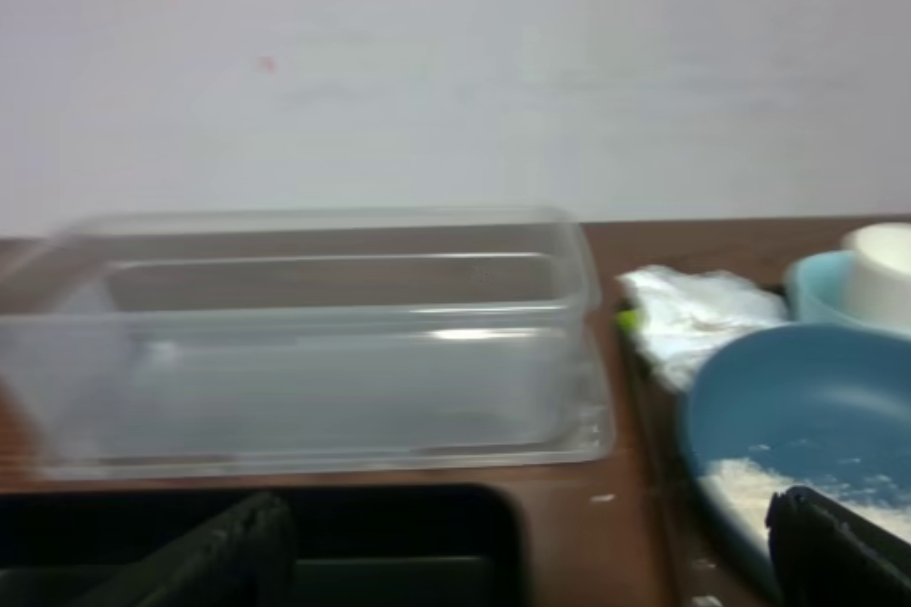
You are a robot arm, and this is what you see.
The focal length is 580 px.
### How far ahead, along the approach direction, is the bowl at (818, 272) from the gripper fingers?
31.6cm

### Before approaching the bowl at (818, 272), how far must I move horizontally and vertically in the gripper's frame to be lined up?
21.0cm to the right; 8.0cm down

